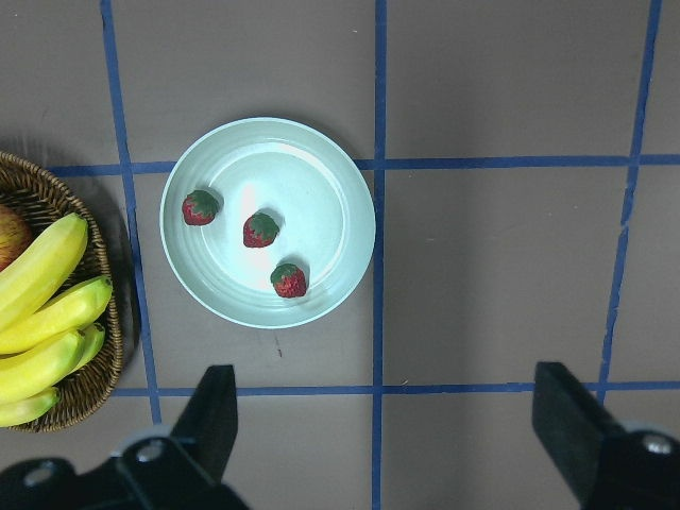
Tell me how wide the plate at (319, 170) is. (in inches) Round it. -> 8 inches
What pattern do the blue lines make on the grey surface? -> The blue lines cross each other to form a grid.
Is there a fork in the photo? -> No, there isn't.
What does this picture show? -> Seen from above, a pale plate holding three strawberries sits on a grey surface marked with blue lines, beside a woven basket of bananas and other fruit, with dark gripper fingers at the bottom.
